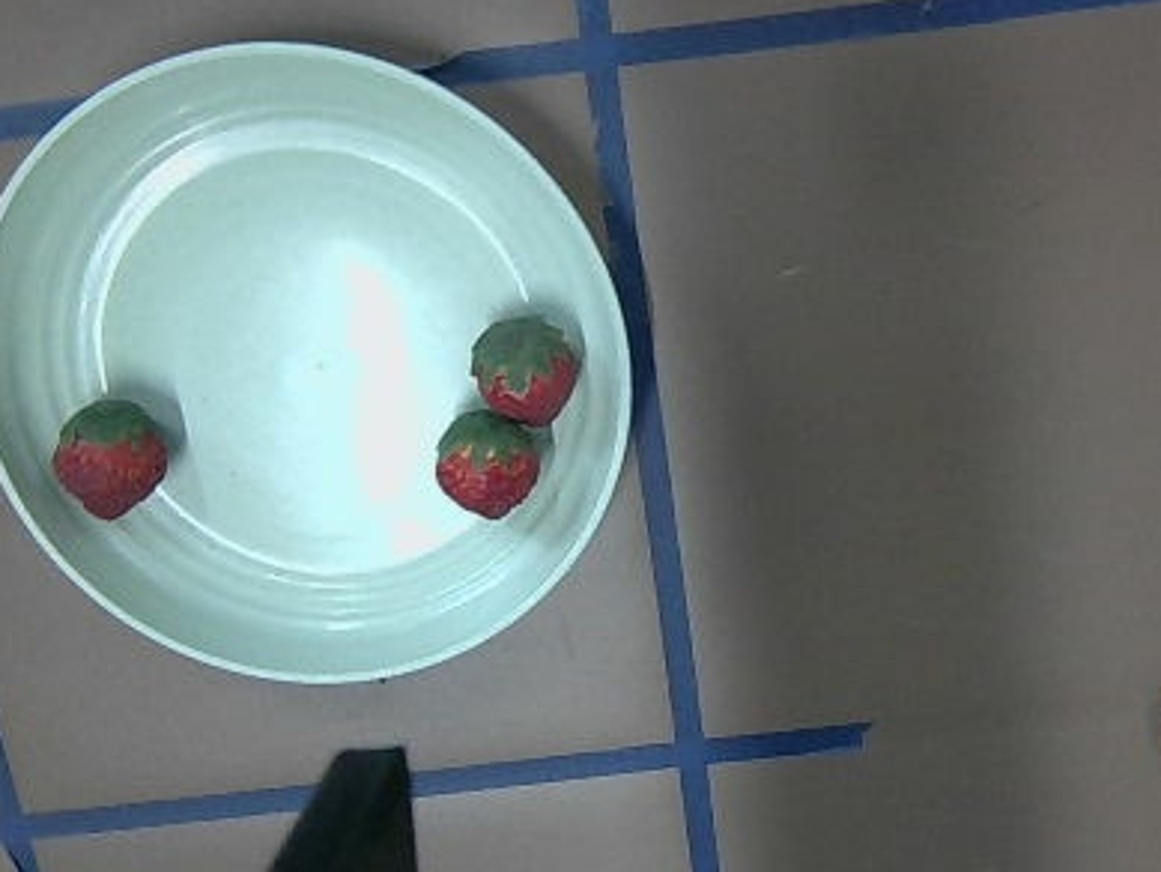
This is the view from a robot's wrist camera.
* **grip width for the strawberry seen at (111, 452):** 31 mm
* **the strawberry seen at (111, 452) z distance from camera:** 421 mm
* **depth of the plate seen at (264, 243):** 427 mm
